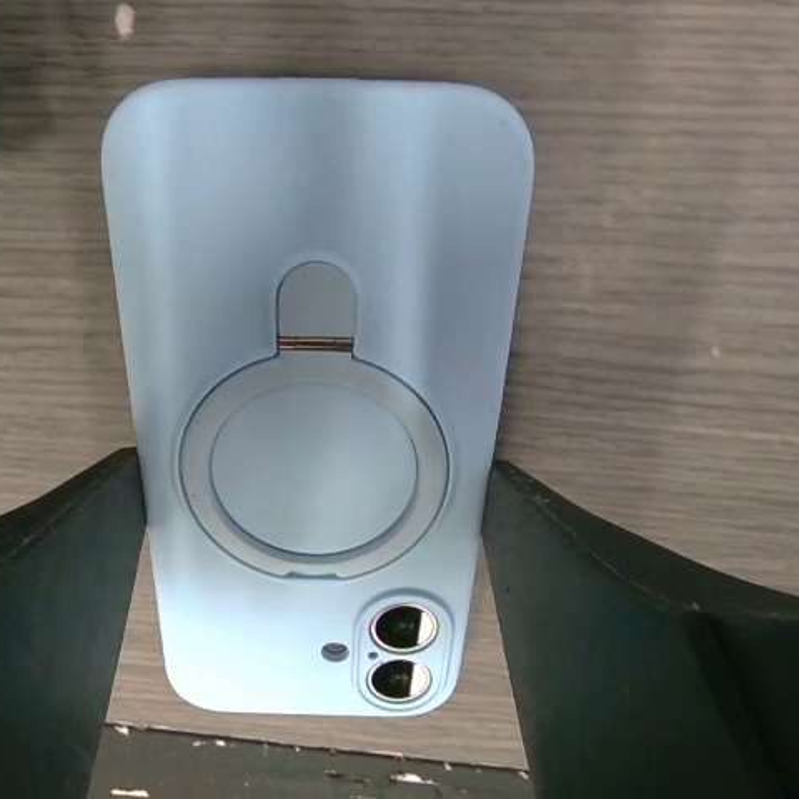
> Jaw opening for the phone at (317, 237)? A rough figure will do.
7 centimetres
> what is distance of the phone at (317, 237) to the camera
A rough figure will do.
12 centimetres
